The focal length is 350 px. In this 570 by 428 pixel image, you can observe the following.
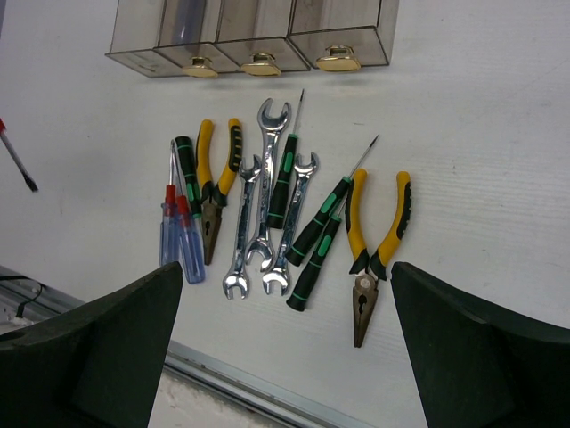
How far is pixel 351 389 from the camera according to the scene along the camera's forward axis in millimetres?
323

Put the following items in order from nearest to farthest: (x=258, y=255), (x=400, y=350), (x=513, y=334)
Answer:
1. (x=513, y=334)
2. (x=400, y=350)
3. (x=258, y=255)

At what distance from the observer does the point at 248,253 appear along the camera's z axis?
0.38 metres

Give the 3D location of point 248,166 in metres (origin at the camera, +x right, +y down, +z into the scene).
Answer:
(-0.044, -0.055, 0.386)

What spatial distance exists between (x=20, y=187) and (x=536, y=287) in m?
0.71

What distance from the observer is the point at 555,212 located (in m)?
0.27

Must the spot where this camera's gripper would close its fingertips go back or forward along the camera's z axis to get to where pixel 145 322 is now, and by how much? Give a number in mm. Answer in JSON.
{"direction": "back", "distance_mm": 36}

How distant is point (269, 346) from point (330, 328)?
0.07 meters

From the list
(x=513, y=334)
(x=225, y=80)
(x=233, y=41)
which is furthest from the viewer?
(x=225, y=80)

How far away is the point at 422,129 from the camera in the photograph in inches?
12.25

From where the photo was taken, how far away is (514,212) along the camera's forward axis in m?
0.28

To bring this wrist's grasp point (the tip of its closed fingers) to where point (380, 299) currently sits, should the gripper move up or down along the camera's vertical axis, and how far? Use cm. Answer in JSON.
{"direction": "down", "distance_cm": 5.2}

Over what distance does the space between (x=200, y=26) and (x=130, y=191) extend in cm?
22.9

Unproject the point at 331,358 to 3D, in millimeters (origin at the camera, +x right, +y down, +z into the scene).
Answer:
(40, 136, 333)

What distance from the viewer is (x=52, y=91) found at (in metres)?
0.56

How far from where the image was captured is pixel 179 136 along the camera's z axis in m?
0.42

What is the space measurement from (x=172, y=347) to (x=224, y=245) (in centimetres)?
14.3

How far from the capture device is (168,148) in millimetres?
440

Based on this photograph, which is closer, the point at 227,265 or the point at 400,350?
the point at 400,350

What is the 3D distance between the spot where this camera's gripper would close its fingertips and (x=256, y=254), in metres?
0.23

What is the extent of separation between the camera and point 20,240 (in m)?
0.57

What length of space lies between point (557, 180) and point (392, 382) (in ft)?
0.70

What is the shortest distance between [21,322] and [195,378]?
313 millimetres

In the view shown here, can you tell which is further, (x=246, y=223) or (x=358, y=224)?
(x=246, y=223)

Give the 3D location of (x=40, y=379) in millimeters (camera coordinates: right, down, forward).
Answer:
(-47, 31, 65)

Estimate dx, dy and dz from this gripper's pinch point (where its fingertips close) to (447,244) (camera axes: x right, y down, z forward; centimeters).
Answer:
(13.6, 0.1, 14.7)

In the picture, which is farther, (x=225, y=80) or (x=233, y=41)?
(x=225, y=80)
